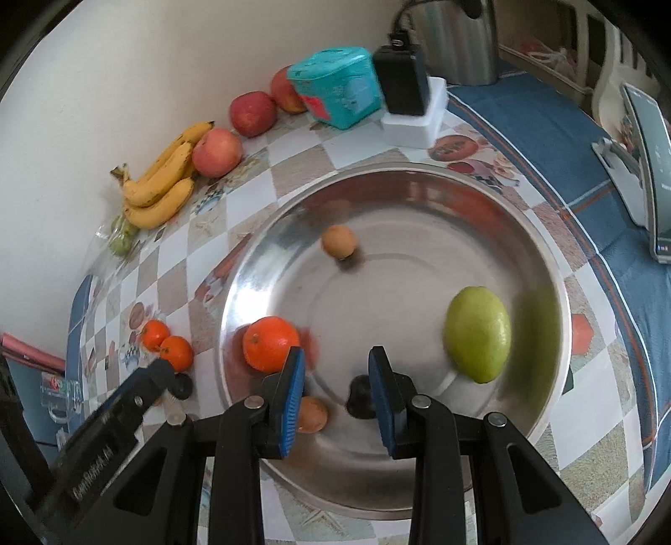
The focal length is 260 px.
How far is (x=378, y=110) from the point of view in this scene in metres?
0.254

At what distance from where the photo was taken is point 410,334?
6.28 inches

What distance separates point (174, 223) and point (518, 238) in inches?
15.91

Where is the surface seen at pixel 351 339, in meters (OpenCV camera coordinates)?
(0.012, 0.035, 0.173)

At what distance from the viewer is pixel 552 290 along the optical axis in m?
0.106

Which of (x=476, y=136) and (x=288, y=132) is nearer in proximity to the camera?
(x=476, y=136)

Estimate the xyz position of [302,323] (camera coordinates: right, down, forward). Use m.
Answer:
(-0.024, 0.026, 0.190)

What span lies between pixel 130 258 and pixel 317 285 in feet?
1.304

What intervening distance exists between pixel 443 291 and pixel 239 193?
24.8cm

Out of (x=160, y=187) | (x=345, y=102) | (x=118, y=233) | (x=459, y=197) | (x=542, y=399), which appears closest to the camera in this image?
(x=542, y=399)

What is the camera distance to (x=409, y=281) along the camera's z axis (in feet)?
0.565

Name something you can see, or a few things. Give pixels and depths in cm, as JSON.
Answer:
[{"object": "orange", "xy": [271, 344], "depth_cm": 15.8}, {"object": "green fruit", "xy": [478, 333], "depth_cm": 11.3}, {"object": "dark fruit", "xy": [362, 396], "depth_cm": 13.6}, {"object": "small brown fruit", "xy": [339, 246], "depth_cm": 18.0}, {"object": "bowl", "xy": [545, 268], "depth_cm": 11.1}]

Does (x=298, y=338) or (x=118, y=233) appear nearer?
(x=298, y=338)

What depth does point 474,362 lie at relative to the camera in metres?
0.114

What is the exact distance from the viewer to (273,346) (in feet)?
0.520

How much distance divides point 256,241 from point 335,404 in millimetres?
134

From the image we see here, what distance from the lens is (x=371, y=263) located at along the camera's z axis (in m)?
0.187

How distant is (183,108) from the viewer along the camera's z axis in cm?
30.3
